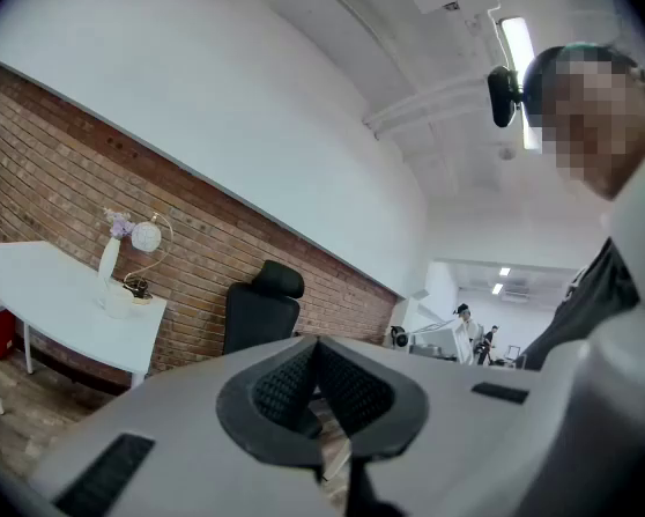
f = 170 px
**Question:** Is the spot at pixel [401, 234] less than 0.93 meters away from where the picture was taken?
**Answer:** no

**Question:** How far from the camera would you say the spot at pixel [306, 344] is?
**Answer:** 0.10 meters

